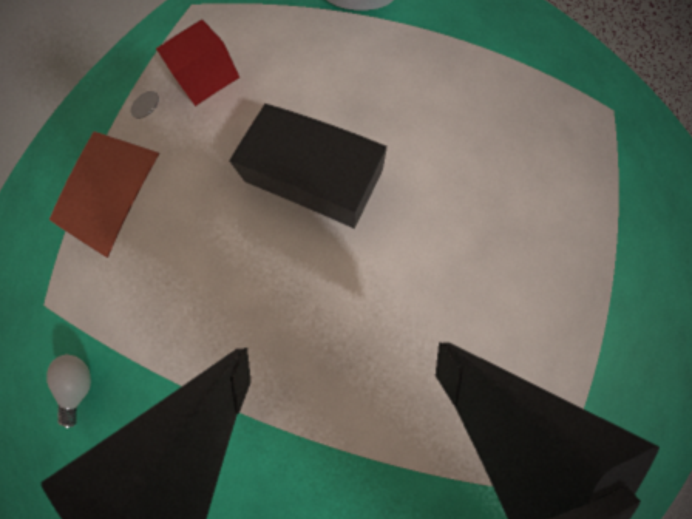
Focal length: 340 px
lens-to-tile seen at (102,190) distance: 7.3 in
the point at (149,238) camera range: 7.1 in
distance from camera to the block seen at (198,62): 6.6 in
depth reading for the bulb seen at (68,386): 5.6 in
